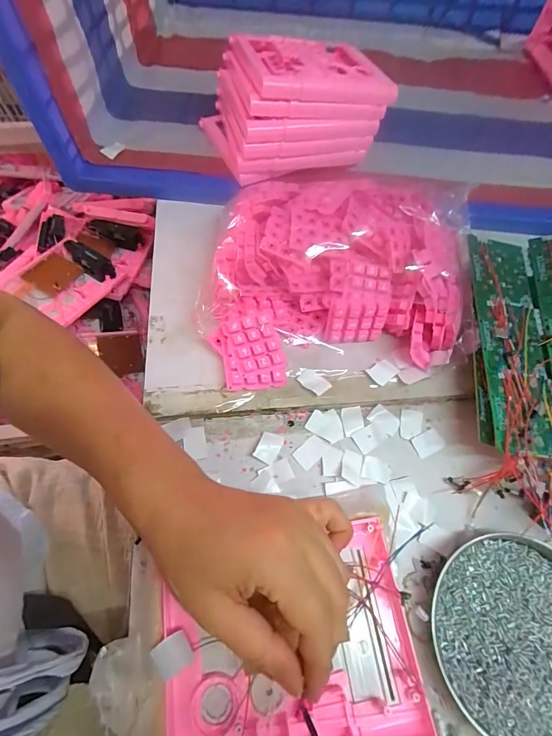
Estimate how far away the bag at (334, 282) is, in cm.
37.7
